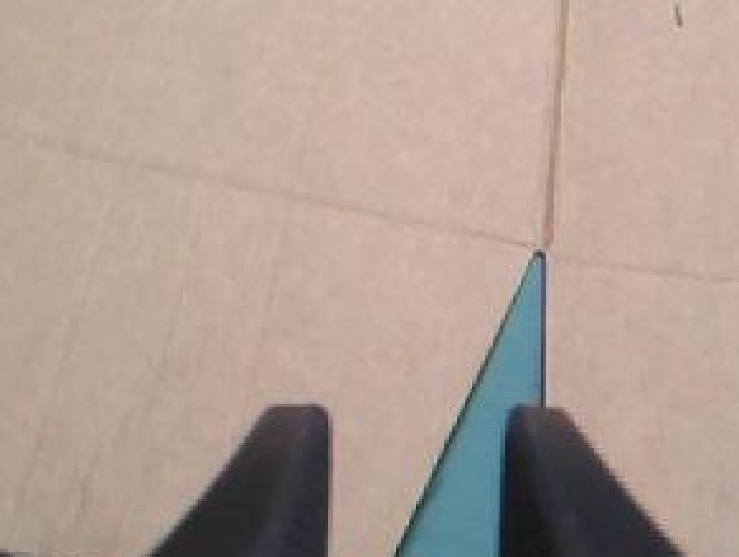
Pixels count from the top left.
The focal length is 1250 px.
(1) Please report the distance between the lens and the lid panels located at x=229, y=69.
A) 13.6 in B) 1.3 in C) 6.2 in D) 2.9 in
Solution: A)
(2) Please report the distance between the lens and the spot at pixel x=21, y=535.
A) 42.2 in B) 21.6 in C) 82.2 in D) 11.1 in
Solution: D)
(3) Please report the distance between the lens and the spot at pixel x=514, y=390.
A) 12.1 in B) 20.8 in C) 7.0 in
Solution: A)
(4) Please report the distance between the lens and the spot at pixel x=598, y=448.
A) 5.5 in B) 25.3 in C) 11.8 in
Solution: C)
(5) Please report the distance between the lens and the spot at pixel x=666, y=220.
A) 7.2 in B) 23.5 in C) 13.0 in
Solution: C)
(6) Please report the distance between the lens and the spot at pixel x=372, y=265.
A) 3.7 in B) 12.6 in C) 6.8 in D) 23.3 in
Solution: B)
